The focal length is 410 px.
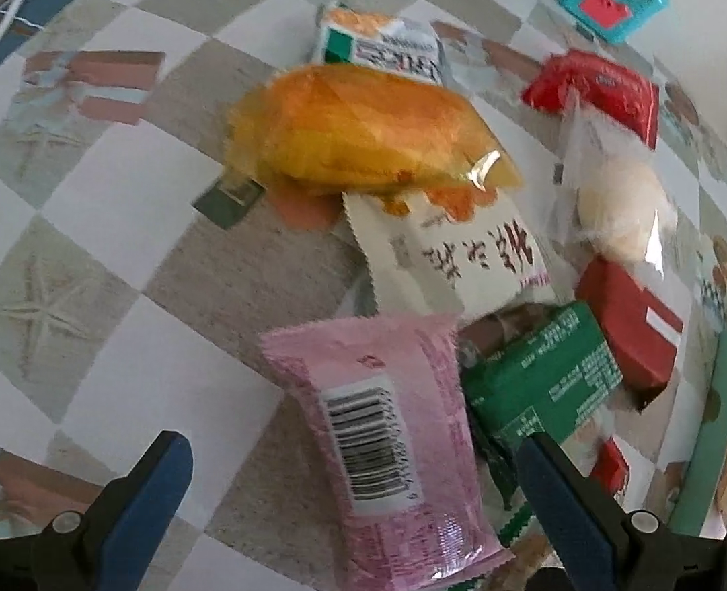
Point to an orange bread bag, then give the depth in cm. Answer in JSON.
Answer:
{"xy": [368, 127], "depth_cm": 13.3}

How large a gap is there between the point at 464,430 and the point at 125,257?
137mm

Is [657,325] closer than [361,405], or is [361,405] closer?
[361,405]

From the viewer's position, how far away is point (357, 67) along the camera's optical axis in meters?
0.130

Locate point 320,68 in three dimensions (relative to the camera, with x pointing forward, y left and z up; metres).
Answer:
(0.124, 0.014, 0.077)

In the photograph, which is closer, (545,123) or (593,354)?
(593,354)

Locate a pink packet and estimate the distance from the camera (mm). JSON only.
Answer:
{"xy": [388, 464], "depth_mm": 110}

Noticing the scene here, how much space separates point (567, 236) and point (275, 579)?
0.205 m

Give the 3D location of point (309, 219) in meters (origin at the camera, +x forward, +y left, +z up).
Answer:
(0.164, 0.021, 0.031)

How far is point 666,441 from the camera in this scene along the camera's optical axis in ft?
0.610

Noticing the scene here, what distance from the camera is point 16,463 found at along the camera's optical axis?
0.355 feet

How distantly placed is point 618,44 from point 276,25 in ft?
1.074

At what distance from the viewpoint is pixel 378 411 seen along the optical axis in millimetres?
112

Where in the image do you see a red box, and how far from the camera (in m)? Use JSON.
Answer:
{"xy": [630, 329], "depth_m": 0.163}

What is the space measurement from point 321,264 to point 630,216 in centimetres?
15.2

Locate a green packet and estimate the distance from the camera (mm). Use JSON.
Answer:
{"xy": [545, 380], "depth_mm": 144}

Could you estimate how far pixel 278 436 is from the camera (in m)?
0.139

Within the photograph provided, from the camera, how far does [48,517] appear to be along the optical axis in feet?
0.349

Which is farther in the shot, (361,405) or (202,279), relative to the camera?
(202,279)

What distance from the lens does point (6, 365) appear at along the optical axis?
116mm

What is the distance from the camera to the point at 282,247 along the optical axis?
0.517ft
